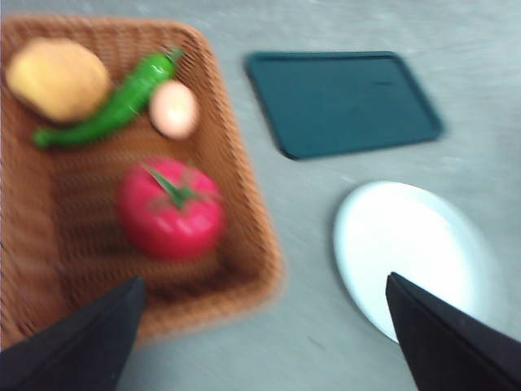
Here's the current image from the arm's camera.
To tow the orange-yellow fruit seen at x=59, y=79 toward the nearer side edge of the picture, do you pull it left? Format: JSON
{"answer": "yes"}
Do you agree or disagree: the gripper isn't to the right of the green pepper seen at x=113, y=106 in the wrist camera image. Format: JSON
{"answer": "disagree"}
